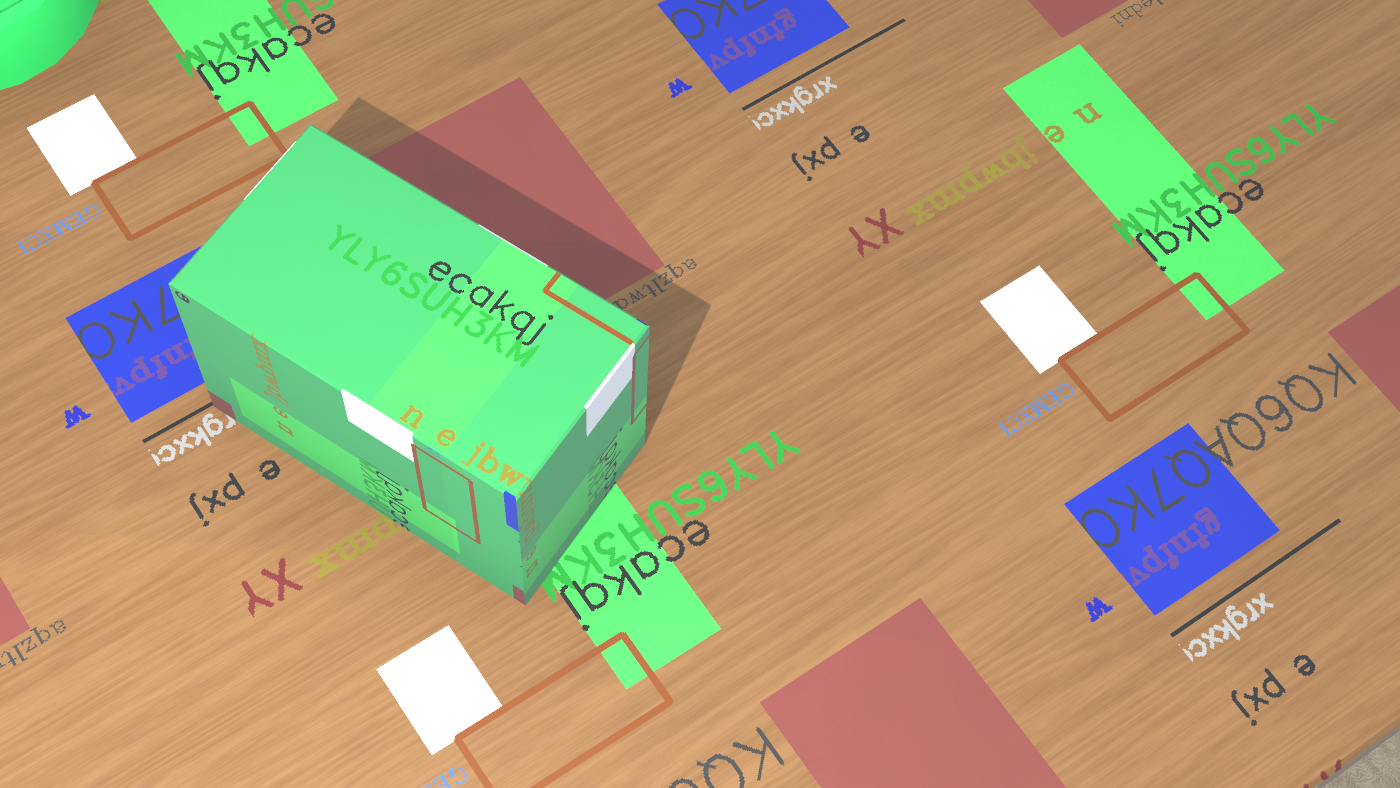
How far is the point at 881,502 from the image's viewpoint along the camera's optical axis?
66.2 cm

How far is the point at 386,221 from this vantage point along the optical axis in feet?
1.99

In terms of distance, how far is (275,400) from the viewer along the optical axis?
0.62 metres

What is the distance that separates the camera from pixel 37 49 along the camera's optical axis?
71.0cm

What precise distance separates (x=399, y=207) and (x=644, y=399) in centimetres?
9.2

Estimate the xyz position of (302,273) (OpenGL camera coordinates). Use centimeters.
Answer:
(-11.1, 3.4, -59.9)

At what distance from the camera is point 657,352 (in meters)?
0.68

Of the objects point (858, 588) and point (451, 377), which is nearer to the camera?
point (451, 377)

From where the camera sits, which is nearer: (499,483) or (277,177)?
(499,483)

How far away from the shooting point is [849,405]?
2.219 ft

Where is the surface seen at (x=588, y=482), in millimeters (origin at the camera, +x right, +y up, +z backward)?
(-33, -26, -629)

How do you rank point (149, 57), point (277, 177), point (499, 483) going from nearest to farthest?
point (499, 483) → point (277, 177) → point (149, 57)

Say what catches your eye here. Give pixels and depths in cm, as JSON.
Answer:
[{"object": "box", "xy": [417, 360], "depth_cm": 58.8}]

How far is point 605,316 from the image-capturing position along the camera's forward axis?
1.957 ft

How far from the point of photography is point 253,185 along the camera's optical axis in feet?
2.31

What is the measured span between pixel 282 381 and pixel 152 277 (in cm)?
10.4

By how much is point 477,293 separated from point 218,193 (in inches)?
5.74

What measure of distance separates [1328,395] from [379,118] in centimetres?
32.4
